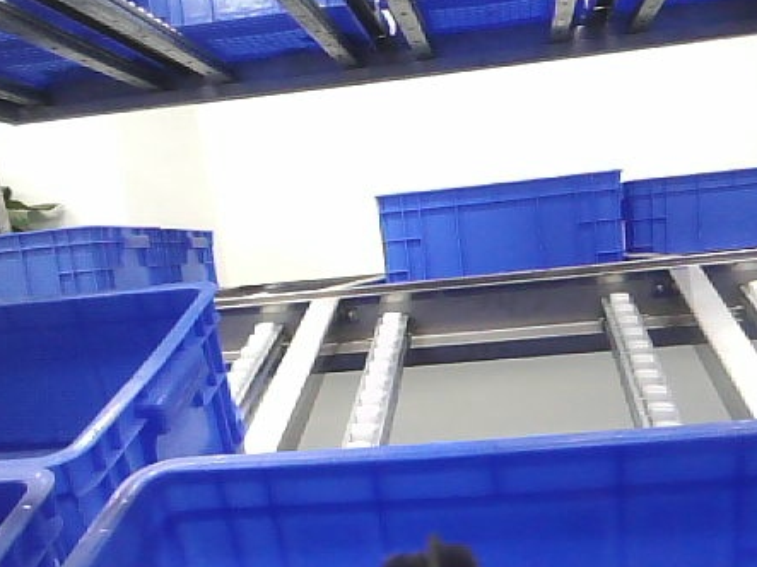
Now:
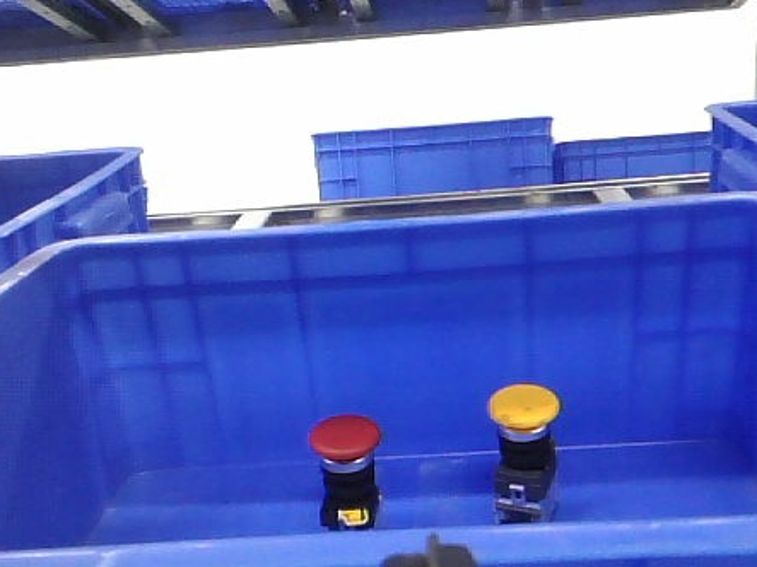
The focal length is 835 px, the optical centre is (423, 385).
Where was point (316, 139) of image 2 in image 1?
[380, 200]
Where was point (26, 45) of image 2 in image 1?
[92, 97]
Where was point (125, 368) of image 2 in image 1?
out of view
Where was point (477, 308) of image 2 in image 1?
[566, 526]
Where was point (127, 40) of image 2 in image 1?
[189, 88]
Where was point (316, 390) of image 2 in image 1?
out of view
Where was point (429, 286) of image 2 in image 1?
[516, 506]
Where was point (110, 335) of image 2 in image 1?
[194, 551]
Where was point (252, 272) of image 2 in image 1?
[334, 495]
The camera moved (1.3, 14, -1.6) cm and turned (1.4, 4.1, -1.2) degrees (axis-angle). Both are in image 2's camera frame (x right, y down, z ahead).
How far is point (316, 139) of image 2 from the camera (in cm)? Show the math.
Same point in image 1: (380, 200)
Lens distortion: small
Without the rotation = (380, 200) rotated by (-1.4, -4.1, 1.2) degrees = (324, 219)
Shift in y = 219 − 139 = 80 px
Pixels from centre = 219 − 385 = -166 px
Depth = (focal length × move down − pixels from centre × move ahead) ÷ shift = (835 × 14 − (-166) × (-1.6)) ÷ 80 = (11690 − 265.6) ÷ 80 = 11424.4 ÷ 80 = 142.8 cm
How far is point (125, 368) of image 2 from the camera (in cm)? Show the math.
Same point in image 1: out of view, so can't triangulate
Estimated depth ≈ 52.2 cm
